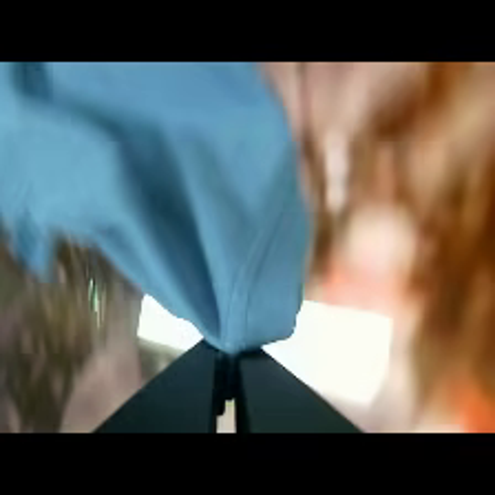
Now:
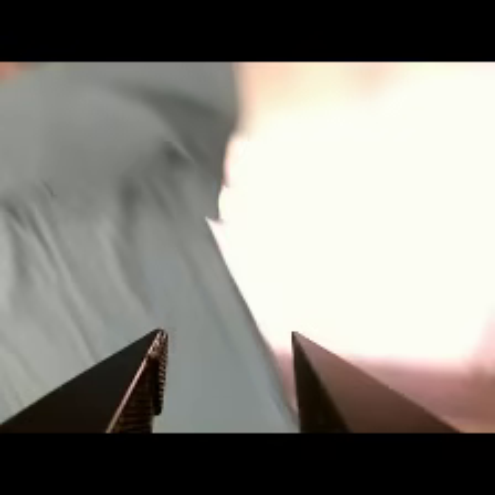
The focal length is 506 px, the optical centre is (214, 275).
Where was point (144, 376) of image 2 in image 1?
on the gripper
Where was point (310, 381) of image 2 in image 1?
on the gripper
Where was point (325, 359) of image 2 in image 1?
on the gripper
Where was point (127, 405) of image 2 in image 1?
on the gripper
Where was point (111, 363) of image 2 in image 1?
on the gripper
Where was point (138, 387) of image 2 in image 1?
on the gripper
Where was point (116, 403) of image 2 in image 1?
on the gripper
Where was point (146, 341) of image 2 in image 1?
on the gripper
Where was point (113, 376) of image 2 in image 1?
on the gripper
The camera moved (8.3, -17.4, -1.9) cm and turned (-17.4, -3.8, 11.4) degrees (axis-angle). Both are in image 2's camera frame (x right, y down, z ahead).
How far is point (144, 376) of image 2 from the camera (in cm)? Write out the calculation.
Match in image 1: it moves with the camera, so can't triangulate
Depth ≈ 13.7 cm
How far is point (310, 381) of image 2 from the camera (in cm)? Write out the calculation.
Match in image 1: it moves with the camera, so can't triangulate
Depth ≈ 14.0 cm
